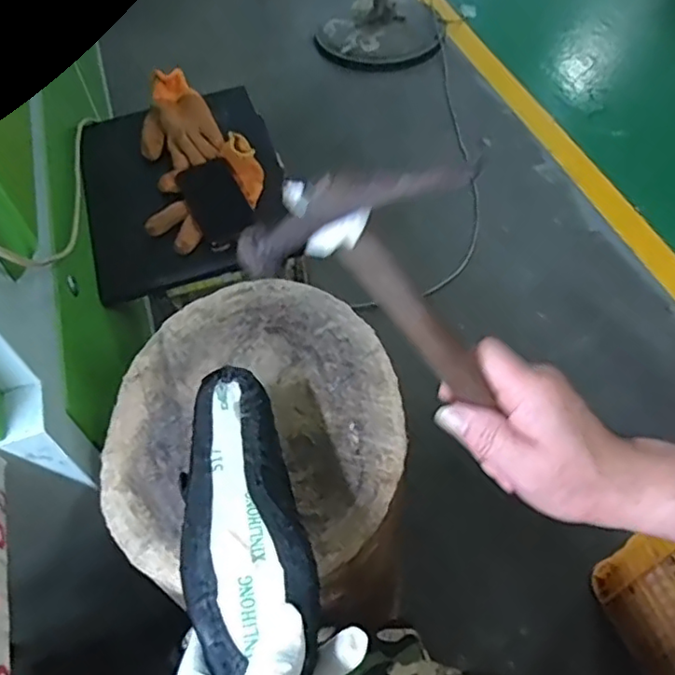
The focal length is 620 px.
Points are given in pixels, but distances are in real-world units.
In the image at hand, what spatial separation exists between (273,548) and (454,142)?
163.0 centimetres

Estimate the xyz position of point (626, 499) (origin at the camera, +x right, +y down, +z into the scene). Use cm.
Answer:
(16.6, 9.3, 35.5)

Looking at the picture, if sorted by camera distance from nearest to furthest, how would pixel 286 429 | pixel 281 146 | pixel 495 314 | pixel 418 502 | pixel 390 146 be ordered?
pixel 286 429 < pixel 418 502 < pixel 495 314 < pixel 390 146 < pixel 281 146

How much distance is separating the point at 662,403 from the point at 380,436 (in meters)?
0.938

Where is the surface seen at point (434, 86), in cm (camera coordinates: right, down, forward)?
(30.5, -78.6, 193.2)

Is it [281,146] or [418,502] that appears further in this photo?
[281,146]

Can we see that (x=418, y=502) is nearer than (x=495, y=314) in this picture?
Yes

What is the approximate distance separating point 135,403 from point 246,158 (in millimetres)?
463

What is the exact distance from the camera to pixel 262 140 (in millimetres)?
1042

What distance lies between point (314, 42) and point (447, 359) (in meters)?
2.045

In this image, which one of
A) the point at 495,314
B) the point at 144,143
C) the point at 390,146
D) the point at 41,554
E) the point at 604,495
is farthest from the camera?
the point at 390,146

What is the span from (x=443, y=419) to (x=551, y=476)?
0.071 metres

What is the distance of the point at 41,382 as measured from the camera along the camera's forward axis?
0.535m

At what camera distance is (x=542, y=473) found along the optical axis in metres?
0.348

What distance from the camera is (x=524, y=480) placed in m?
0.351

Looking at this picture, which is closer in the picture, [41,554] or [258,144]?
[41,554]

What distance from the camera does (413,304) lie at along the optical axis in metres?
0.343

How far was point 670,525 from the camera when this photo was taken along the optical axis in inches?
13.93

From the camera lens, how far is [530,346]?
1.387 metres

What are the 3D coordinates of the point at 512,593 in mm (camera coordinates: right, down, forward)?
(307, 450, 1086)

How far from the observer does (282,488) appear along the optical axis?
452 millimetres

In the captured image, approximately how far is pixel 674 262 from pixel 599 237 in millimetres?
178

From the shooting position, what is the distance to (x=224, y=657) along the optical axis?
35.3 centimetres
